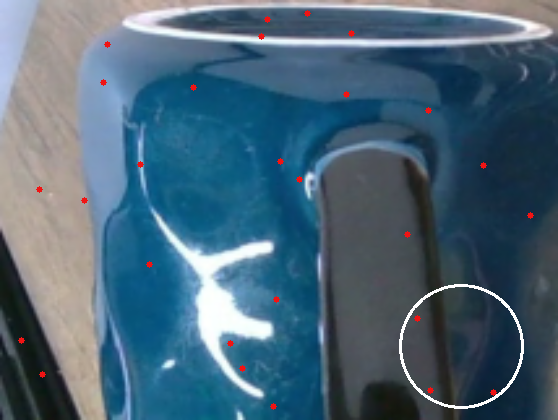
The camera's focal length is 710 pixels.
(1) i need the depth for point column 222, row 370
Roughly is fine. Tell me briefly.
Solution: Close to 10 cm.
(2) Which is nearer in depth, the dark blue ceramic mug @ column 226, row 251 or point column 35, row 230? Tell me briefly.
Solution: The closer one is the dark blue ceramic mug @ column 226, row 251.
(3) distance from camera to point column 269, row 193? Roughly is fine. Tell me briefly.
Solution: Roughly 9 cm.
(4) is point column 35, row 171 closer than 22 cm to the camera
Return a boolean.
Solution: False
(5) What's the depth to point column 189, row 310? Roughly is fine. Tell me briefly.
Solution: About 10 cm.
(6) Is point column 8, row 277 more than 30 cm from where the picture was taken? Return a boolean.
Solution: True
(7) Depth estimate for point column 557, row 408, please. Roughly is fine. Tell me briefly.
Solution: That's 11 cm.
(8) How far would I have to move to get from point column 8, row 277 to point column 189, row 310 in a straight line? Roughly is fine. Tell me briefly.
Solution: ~49 cm
